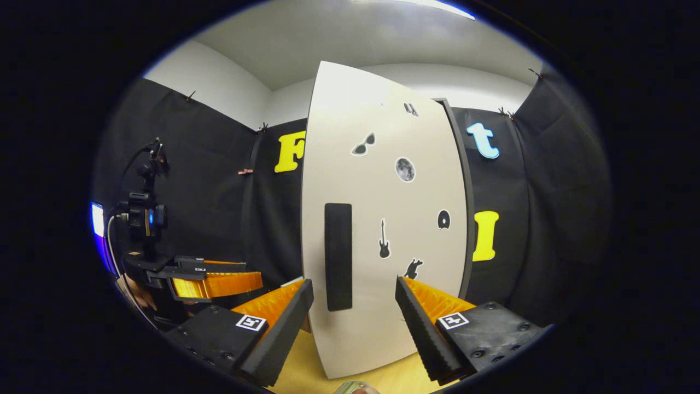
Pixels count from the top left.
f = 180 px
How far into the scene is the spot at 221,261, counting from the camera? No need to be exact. About 28 inches.
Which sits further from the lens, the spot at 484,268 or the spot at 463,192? That would be the spot at 484,268.
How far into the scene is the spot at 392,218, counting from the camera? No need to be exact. Approximately 10 inches.
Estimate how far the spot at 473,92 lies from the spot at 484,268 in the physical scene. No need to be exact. Around 56 inches.
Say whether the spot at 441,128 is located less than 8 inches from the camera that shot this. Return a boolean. false
